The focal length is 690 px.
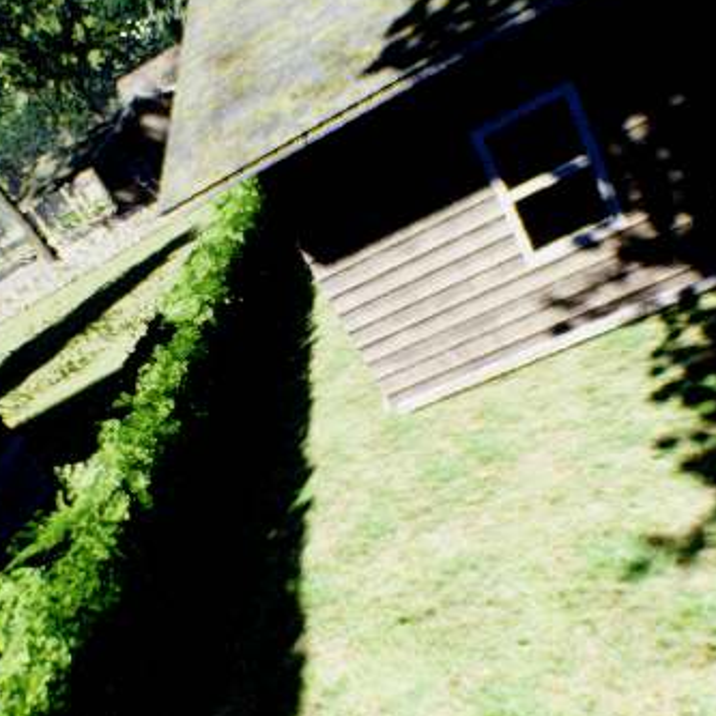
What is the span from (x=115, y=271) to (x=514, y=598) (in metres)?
29.6

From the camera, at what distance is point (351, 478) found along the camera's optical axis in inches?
307

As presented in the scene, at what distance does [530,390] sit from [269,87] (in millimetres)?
4124

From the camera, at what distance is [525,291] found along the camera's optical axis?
7610mm

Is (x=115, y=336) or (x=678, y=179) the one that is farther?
(x=115, y=336)

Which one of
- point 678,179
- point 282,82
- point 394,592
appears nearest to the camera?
point 394,592

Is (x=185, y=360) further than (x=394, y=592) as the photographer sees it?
Yes

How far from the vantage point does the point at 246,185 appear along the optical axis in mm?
18574

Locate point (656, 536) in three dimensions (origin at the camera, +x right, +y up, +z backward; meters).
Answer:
(2.18, -1.32, -5.26)

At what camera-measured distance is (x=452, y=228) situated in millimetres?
7302

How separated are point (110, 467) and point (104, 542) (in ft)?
4.34

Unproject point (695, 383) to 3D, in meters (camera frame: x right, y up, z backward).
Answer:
(3.02, -0.23, -6.44)

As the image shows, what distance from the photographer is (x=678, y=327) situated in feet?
23.8

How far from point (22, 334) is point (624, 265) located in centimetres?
2848

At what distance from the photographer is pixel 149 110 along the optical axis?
4165 centimetres

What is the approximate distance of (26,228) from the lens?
117ft

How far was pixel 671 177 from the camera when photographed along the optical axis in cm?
701

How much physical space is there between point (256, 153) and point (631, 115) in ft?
12.0

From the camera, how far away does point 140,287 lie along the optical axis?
2475cm

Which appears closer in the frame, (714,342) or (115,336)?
(714,342)

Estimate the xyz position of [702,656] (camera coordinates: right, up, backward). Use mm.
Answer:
(2080, -1823, -4377)

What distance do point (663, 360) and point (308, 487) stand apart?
4021 mm

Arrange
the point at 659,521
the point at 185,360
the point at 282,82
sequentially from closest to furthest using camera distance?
the point at 659,521 < the point at 282,82 < the point at 185,360
